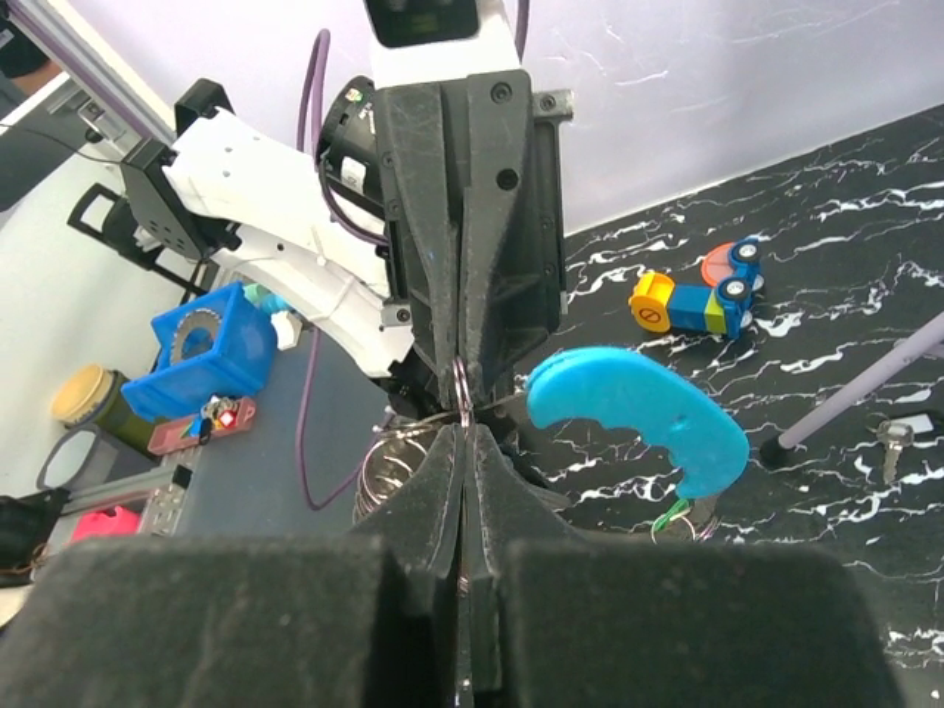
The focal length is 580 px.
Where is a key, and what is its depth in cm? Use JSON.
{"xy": [893, 434], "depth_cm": 47.2}
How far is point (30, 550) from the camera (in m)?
0.900
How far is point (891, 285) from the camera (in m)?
0.547
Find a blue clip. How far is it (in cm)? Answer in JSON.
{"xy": [614, 387], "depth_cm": 14.1}
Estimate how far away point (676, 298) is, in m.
0.594
